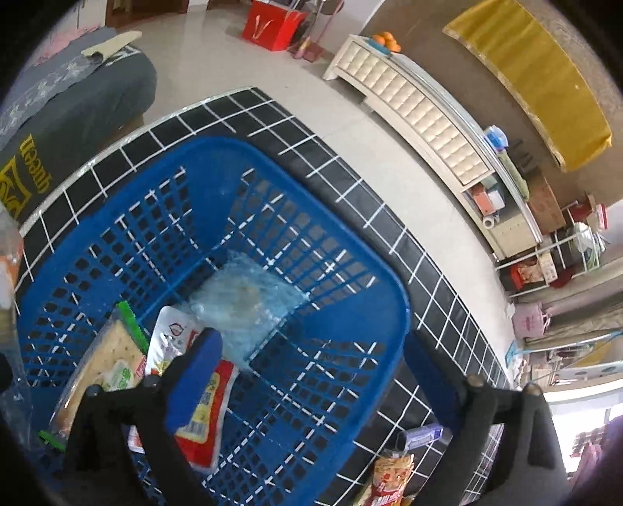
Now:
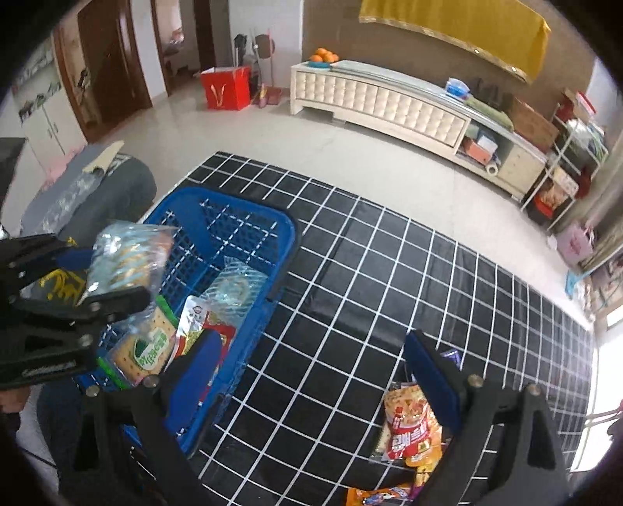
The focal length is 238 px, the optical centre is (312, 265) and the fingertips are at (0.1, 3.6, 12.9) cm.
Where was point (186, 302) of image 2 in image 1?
[161, 314]
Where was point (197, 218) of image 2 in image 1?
[220, 190]
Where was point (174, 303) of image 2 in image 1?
[142, 307]
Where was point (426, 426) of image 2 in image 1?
[401, 488]
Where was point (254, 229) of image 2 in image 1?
[277, 221]
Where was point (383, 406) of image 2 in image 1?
[371, 469]
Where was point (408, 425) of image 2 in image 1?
[390, 490]
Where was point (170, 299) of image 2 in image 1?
[138, 303]
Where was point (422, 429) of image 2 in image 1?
[398, 492]
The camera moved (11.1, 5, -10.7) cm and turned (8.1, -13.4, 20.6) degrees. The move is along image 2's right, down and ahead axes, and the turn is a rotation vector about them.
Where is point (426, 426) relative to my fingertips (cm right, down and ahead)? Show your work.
Match in image 1: (401, 488)
Lens distortion: too large to triangulate
Depth ≈ 21.4 cm
Right of the camera ≈ 13.8 cm
Down from the camera ≈ 19.4 cm
From the fingertips = (right, down, depth) − fingertips = (13.8, 19.4, 21.4) − (0.1, 3.6, 12.9) = (13.7, 15.8, 8.5) cm
Between the fingers? no
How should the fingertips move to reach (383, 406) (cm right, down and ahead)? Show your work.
Match in image 1: (371, 469)
Lens distortion: too large to triangulate
Depth ≈ 24.8 cm
Right of the camera ≈ 8.9 cm
Down from the camera ≈ 17.5 cm
From the fingertips = (right, down, depth) − fingertips = (8.9, 17.5, 24.8) − (0.1, 3.6, 12.9) = (8.8, 13.9, 11.9) cm
Between the fingers? no
